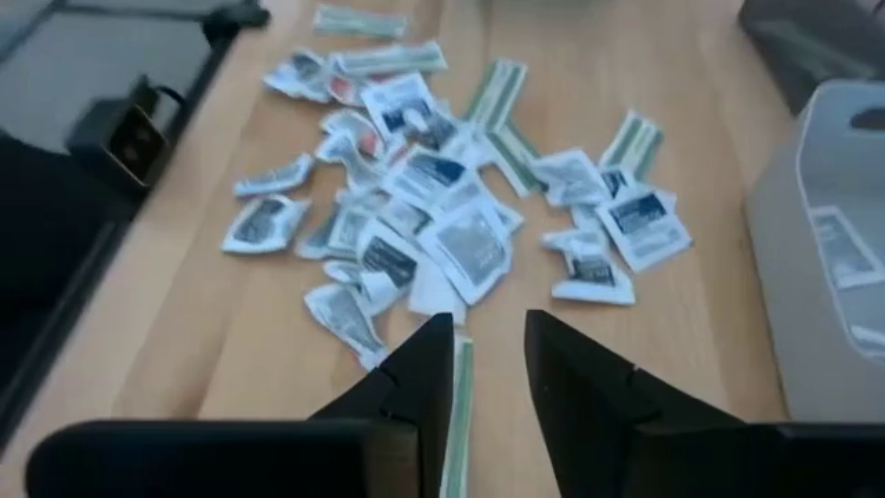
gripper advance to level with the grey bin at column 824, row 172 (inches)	8
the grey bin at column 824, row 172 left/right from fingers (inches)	10 to the right
